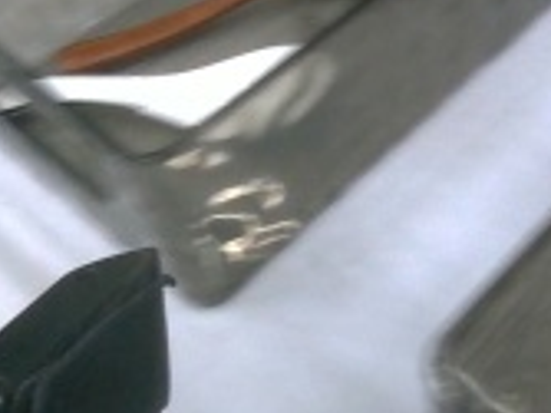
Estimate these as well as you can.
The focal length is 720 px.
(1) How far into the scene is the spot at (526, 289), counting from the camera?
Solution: 16.3 centimetres
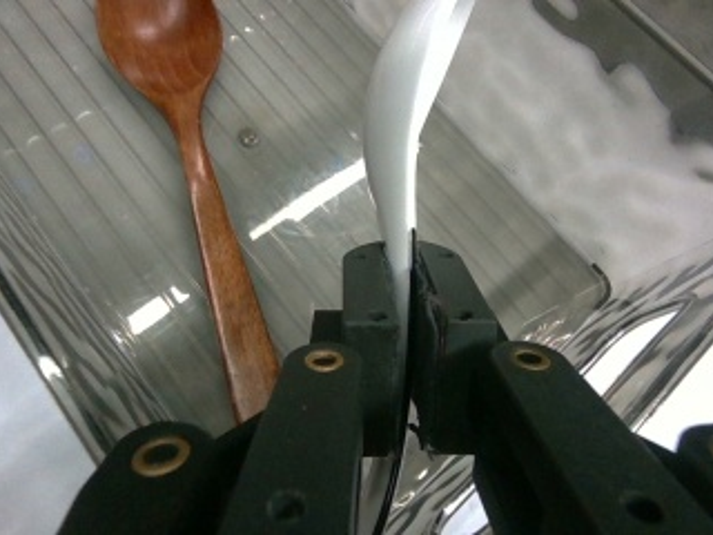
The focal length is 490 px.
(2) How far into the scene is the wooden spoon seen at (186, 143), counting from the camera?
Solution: 15.7 centimetres
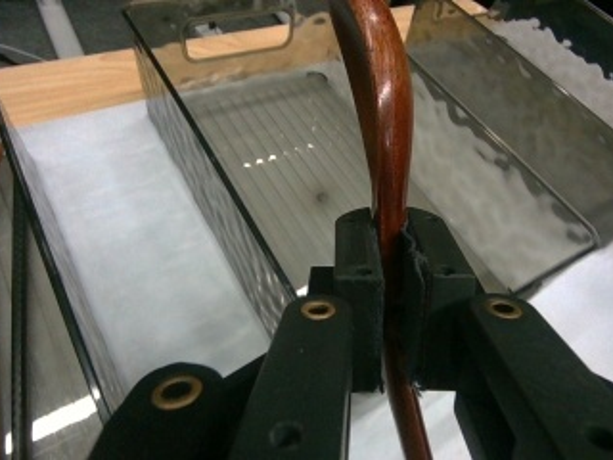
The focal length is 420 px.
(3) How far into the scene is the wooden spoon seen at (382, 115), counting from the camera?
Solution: 9.1 centimetres
